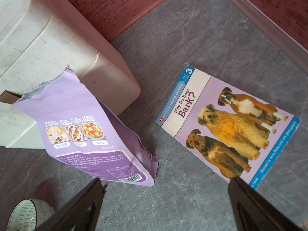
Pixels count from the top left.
For a two-finger grasp, how wide is the dog book at column 229, row 124? Tell me briefly.
=> The estimated width of the dog book at column 229, row 124 is 0.150 m.
Give me the depth of the dog book at column 229, row 124. Tell me briefly.
=> The distance between the lens and the dog book at column 229, row 124 is 0.261 m.
